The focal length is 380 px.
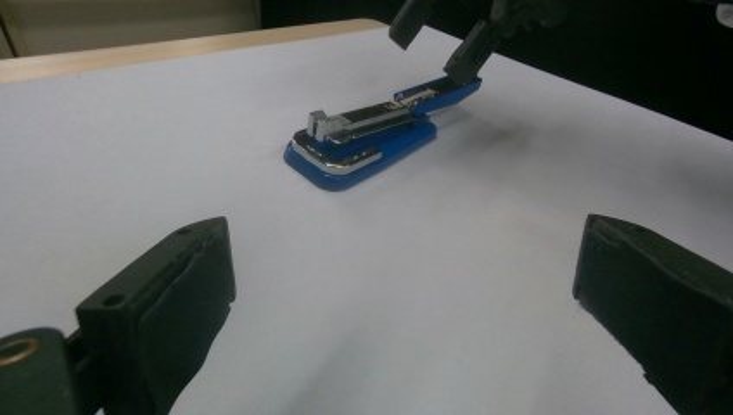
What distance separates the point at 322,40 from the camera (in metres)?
0.49

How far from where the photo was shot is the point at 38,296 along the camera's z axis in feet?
0.53

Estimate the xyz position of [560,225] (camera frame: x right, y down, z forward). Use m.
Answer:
(0.139, 0.013, 0.268)

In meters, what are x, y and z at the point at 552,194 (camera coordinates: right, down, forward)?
(0.148, -0.011, 0.299)

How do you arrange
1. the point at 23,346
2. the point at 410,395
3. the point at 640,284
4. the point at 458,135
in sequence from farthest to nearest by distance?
the point at 458,135, the point at 410,395, the point at 640,284, the point at 23,346

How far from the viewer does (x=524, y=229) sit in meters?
0.26

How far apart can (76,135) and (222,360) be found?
7.81 inches

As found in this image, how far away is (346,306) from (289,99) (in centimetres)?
22.4

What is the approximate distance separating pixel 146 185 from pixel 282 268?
103 millimetres

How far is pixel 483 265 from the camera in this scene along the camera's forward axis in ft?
0.73

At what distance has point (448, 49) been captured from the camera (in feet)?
1.85

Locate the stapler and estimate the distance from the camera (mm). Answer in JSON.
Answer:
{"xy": [367, 137], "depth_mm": 273}

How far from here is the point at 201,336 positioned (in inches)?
3.04

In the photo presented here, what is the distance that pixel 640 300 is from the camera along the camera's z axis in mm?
75

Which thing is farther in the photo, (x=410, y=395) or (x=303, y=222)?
(x=303, y=222)

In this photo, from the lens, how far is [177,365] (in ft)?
0.23

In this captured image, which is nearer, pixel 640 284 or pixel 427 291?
pixel 640 284

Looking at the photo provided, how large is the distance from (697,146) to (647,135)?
6.3 cm
